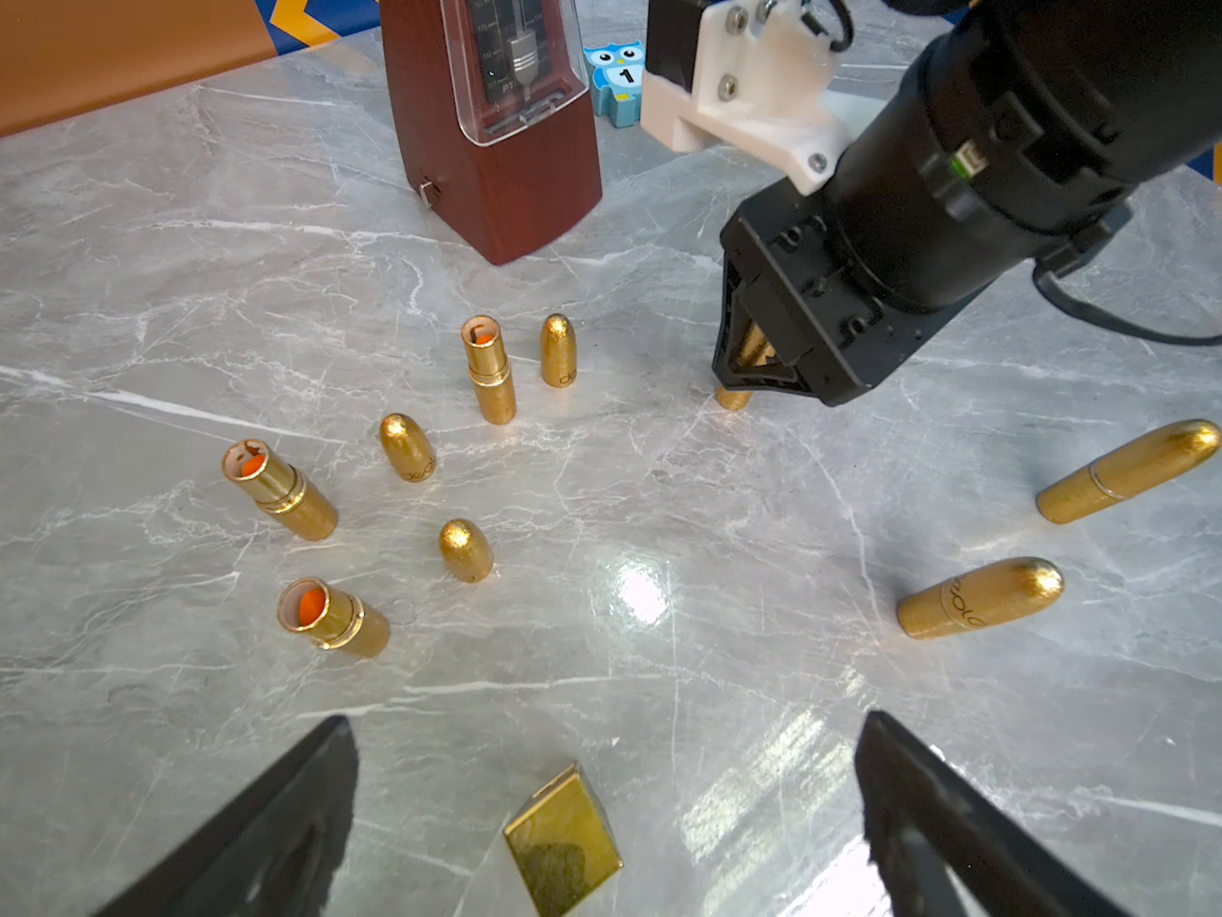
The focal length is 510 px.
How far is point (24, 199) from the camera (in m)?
0.316
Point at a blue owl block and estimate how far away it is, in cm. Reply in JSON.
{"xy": [613, 62], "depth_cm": 38.2}
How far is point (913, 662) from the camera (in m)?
0.225
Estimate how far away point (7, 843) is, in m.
0.181
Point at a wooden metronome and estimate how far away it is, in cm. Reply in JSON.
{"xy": [486, 71], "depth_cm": 24.7}
